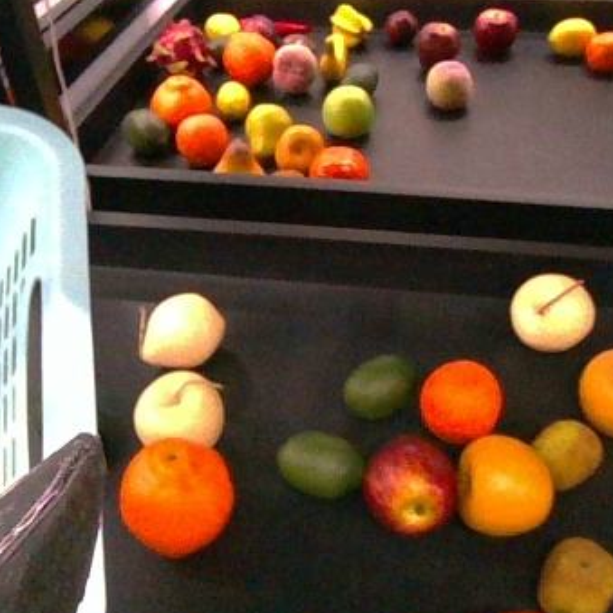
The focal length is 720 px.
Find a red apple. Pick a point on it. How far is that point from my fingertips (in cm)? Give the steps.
Where the fingertips would meet: at (388, 463), depth ≈ 10.0 cm
Red apple: at (409, 483), depth ≈ 61.0 cm
Ahead = object depth − fingertip depth = 61.0 − 10.0 = 51.0 cm
Right of the fingertips ≈ 5.8 cm
Down from the fingertips ≈ 13.2 cm
Straight-line distance = √(ahead² + right² + down²) = √(51.0² + 5.8² + 13.2²) = 53.0 cm
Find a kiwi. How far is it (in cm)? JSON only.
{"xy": [581, 581], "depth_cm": 56.3}
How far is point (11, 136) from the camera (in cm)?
38.1
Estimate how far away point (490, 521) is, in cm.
61.0
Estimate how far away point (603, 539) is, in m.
0.637
